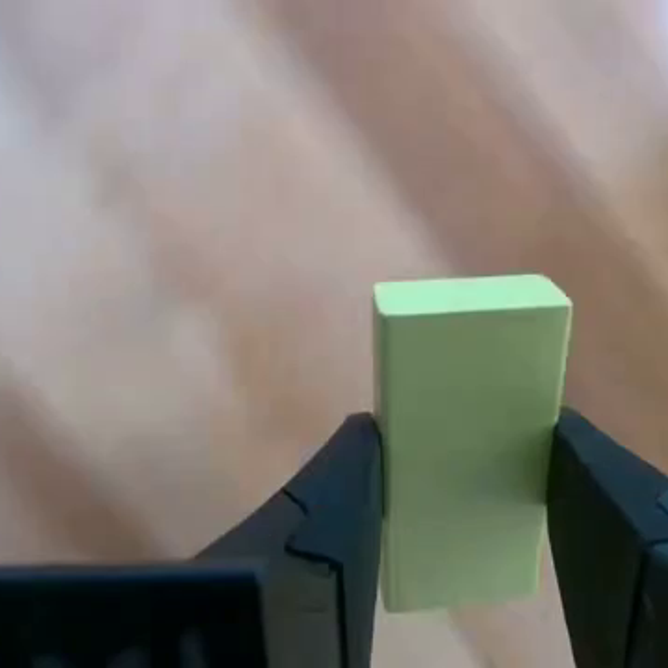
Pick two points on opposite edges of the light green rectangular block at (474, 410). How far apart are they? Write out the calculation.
Actual span: about 5.7 cm
Endpoints: (472, 278), (479, 601)
Span in pixels = sqrt((479 - 472)^2 + (601 - 278)^2) = 323 px
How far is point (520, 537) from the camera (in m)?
0.10
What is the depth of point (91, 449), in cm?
12.7
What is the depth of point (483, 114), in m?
0.15
